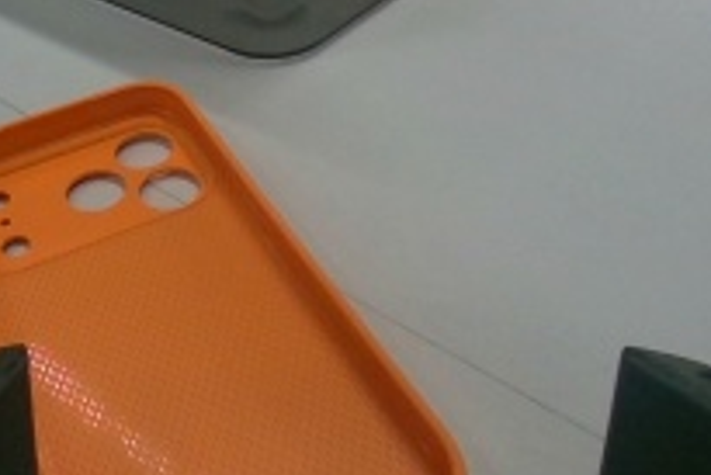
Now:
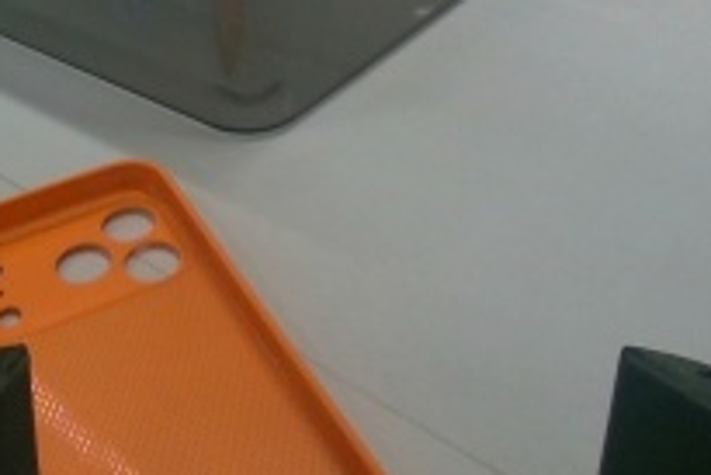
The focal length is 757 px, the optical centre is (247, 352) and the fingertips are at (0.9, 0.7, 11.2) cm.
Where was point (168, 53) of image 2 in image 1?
out of view
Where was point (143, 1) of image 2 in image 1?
out of view
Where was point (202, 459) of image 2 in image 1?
[226, 395]
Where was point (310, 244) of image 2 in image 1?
[339, 172]
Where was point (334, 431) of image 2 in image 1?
[371, 365]
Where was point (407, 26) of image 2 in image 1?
out of view
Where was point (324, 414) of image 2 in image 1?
[360, 346]
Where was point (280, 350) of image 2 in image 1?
[310, 279]
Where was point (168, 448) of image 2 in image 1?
[188, 384]
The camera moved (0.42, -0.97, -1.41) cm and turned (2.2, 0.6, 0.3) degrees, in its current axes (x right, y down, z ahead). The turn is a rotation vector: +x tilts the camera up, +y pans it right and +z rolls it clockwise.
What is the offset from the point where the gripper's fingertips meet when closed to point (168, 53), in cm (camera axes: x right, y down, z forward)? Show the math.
In image 1: out of view, so can't triangulate
Estimated depth ≈ 25.8 cm
Right of the camera = (x − centre x) × depth / focal length = (168 − 247) × 25.8 / 757 = -2.7 cm
Down from the camera = (y − centre y) × depth / focal length = (53 − 352) × 25.8 / 757 = -10.2 cm
Offset = (right, down, depth) − fingertips = (-2.7, -10.2, 25.8) − (0.9, 0.7, 11.2) = (-3.6, -10.9, 14.6) cm
Between the fingers? no
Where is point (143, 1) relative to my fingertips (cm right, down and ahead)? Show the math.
In image 1: out of view, so can't triangulate
Estimated depth ≈ 24.8 cm
Right of the camera = (x − centre x) × depth / focal length = (143 − 247) × 24.8 / 757 = -3.4 cm
Down from the camera = (y − centre y) × depth / focal length = (1 − 352) × 24.8 / 757 = -11.5 cm
Offset = (right, down, depth) − fingertips = (-3.4, -11.5, 24.8) − (0.9, 0.7, 11.2) = (-4.3, -12.2, 13.6) cm
Between the fingers? no
